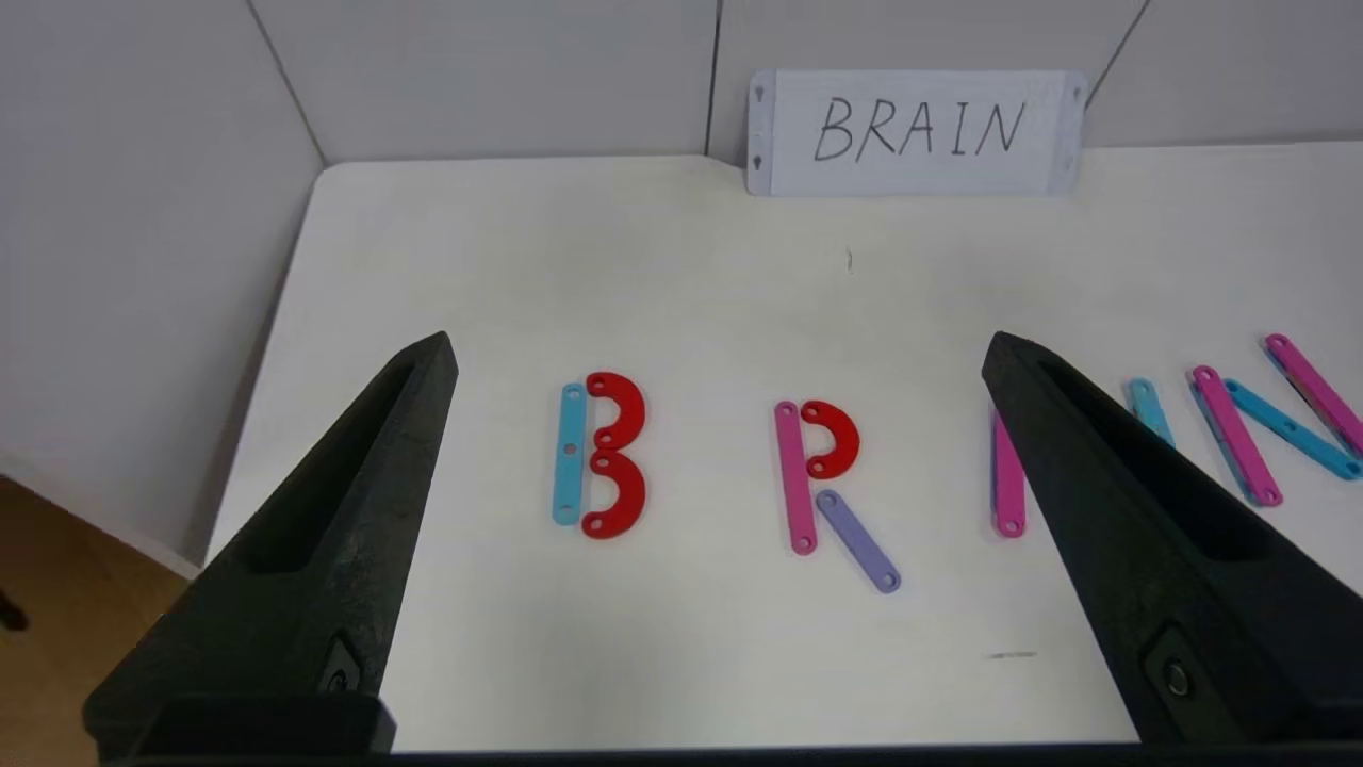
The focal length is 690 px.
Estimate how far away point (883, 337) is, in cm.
60.2
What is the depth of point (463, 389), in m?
0.56
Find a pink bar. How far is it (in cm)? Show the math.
Position in the image: (788, 411)
Endpoints: (785, 400), (806, 554)
Apparent size = sqrt((806 - 785)^2 + (554 - 400)^2) = 155 px
Physical size: about 12.5 cm
Depth = focal length * physical size / apparent size = 690 * 12.5 / 155 = 55.6 cm
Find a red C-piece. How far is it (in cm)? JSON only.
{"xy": [831, 464], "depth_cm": 53.2}
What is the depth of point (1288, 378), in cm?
59.3
